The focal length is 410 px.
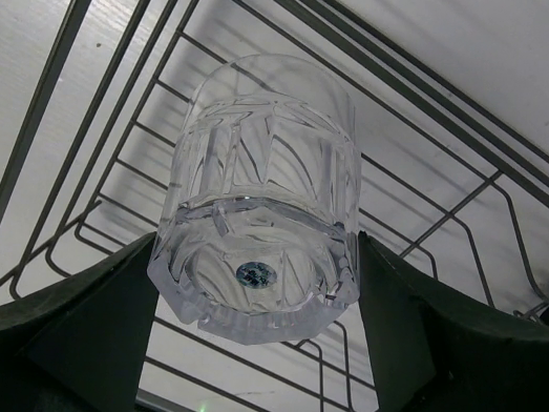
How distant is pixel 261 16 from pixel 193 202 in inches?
5.64

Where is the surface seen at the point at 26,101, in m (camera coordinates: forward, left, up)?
(0.259, 0.159, 0.067)

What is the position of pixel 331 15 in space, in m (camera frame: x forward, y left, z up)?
(0.217, -0.030, 0.102)

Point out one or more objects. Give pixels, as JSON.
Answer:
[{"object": "clear faceted tumbler", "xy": [259, 204]}]

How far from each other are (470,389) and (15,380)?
0.072 m

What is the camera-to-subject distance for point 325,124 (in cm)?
14.7

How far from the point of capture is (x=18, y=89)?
255 mm

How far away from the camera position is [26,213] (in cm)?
31.3

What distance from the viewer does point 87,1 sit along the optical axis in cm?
11.9

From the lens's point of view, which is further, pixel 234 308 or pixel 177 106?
pixel 177 106

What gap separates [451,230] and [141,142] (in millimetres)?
221

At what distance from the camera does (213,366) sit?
40.3 cm

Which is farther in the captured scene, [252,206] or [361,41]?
[361,41]

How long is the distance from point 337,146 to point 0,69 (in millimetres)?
228

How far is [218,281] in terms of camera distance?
5.30 inches

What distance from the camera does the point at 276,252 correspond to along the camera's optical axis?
0.125 metres

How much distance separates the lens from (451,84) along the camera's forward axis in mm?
232

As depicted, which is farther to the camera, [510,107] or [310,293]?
[510,107]
